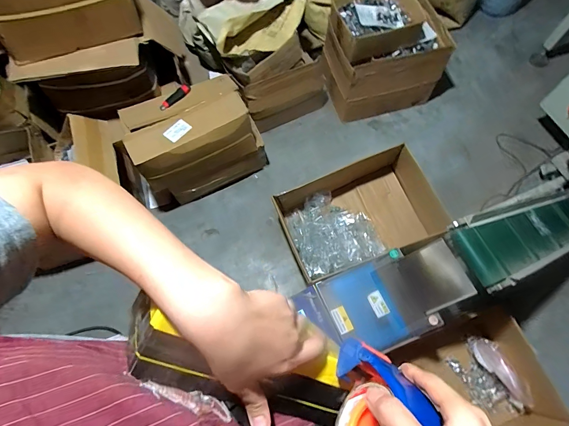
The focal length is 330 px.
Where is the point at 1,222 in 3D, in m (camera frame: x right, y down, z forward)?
(-0.218, 0.007, 0.254)

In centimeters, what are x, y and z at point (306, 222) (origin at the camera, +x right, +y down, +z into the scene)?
(8.8, 4.1, 133.4)

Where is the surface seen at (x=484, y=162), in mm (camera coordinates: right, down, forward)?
(925, -235, 1522)

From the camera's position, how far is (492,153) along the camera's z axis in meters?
1.537

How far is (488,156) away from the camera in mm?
1532

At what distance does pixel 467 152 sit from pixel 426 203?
436 mm

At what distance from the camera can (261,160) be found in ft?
4.845

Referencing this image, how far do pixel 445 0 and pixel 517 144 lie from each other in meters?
0.774

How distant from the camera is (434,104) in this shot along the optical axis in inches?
64.24

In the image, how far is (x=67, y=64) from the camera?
3.467 feet

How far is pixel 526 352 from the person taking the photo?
1070 millimetres

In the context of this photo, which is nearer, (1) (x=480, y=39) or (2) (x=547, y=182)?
(2) (x=547, y=182)

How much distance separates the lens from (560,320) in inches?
50.69

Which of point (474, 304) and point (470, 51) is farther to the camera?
point (470, 51)

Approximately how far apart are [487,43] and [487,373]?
5.021 feet

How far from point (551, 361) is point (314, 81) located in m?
1.434

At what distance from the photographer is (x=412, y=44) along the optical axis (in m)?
1.362

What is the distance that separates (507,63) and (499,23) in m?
0.386

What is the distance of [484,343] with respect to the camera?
1.151 meters

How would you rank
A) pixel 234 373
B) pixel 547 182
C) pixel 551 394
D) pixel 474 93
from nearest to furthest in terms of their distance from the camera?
pixel 234 373 → pixel 551 394 → pixel 547 182 → pixel 474 93

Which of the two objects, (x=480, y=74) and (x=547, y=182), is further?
(x=480, y=74)

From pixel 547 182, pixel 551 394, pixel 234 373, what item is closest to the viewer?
pixel 234 373

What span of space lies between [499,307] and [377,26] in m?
1.148
